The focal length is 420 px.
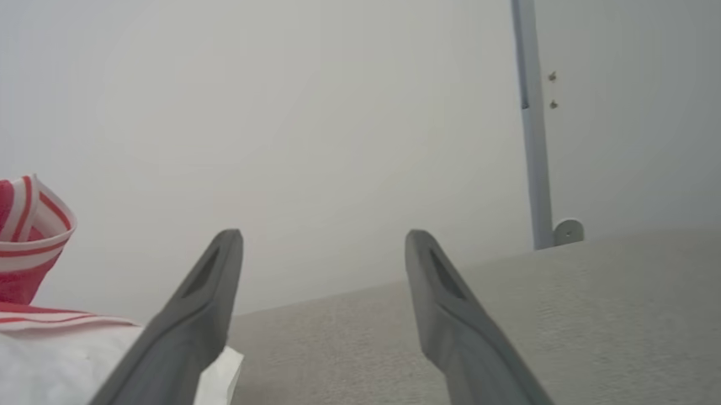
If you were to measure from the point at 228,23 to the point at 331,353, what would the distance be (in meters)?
0.340

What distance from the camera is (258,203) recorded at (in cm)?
49.0

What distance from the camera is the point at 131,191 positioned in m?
0.469

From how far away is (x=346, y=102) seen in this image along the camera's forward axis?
460mm

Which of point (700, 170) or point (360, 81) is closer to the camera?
point (360, 81)

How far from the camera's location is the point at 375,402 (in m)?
0.271

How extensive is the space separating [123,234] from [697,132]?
742mm

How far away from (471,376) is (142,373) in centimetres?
5.0

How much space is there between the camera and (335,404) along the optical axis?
27.5 cm

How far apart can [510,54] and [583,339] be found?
0.302 metres

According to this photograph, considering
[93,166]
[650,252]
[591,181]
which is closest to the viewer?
[650,252]

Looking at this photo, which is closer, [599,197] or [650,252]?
[650,252]

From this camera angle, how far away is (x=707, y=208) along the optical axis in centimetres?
60.4

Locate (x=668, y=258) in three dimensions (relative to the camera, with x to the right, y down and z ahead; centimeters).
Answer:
(24.2, 4.3, 35.0)

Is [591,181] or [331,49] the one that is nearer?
[331,49]

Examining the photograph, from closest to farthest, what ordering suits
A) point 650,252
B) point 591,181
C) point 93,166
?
1. point 650,252
2. point 93,166
3. point 591,181

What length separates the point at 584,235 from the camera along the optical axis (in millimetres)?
595

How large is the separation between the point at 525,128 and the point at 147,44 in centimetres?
44.8

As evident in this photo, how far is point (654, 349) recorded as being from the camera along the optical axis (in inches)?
10.59

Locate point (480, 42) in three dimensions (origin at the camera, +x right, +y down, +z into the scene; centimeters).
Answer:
(13.0, -17.3, 44.9)

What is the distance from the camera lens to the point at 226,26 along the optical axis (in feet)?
1.373

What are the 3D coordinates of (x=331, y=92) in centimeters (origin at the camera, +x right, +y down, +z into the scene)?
(-3.2, -12.2, 45.5)

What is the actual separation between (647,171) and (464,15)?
336mm
